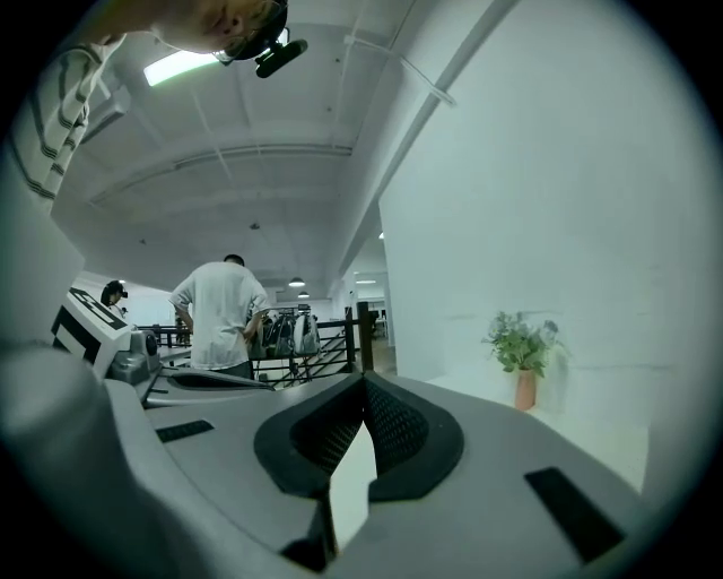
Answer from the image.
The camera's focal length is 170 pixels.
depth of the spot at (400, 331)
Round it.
122 centimetres

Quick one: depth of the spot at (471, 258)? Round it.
60 centimetres

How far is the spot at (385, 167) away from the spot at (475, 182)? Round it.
83 centimetres

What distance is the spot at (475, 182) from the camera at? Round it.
53 centimetres

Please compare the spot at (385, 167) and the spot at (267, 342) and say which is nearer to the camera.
the spot at (385, 167)

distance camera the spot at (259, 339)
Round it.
146 centimetres

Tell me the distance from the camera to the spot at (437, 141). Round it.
67 centimetres

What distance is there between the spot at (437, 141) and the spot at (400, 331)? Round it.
120 centimetres

